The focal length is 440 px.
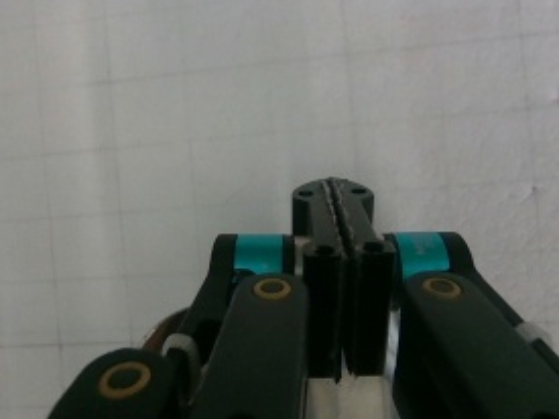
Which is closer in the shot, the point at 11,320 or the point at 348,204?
the point at 348,204

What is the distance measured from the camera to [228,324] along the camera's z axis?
61 millimetres

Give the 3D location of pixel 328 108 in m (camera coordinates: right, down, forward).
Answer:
(0.014, -0.028, 0.123)

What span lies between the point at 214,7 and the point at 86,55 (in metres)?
0.041

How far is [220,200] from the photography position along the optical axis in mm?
127

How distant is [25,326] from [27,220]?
0.107 feet

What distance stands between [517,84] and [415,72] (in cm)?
2.7

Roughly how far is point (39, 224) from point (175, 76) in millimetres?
61

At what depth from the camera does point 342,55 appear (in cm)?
12.2

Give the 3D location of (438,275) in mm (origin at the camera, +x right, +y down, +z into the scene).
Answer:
(25, 10, 69)

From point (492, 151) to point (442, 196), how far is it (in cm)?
1.8

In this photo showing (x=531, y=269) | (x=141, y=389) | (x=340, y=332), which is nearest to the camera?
(x=141, y=389)

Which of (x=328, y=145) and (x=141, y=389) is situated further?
(x=328, y=145)

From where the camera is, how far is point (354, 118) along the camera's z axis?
122mm

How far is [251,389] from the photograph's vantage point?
0.050 meters

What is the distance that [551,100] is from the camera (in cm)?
11.6

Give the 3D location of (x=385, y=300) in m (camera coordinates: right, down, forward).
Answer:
(0.017, 0.015, 0.073)

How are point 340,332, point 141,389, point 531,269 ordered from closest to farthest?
point 141,389 → point 340,332 → point 531,269

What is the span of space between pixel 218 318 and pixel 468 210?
8.0 cm

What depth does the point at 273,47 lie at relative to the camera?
4.89 inches

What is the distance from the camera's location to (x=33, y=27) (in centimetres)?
13.3

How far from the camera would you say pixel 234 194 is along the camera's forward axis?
0.416 ft
